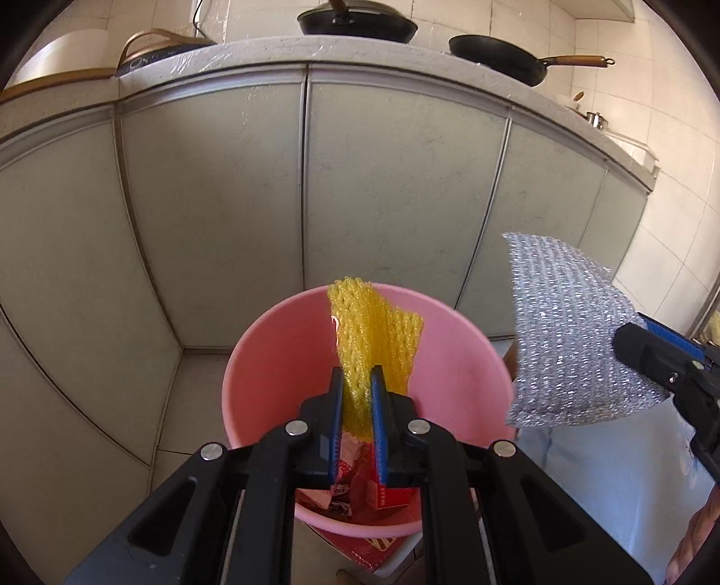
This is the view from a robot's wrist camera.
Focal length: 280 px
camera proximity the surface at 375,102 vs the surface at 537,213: the surface at 375,102
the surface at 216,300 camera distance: 60.3 centimeters
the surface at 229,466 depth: 6.6 centimeters
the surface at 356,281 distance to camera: 14.4 centimeters
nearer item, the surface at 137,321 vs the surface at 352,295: the surface at 352,295
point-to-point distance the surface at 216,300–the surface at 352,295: 57.6 centimeters
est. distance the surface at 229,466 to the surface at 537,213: 74.1 centimeters
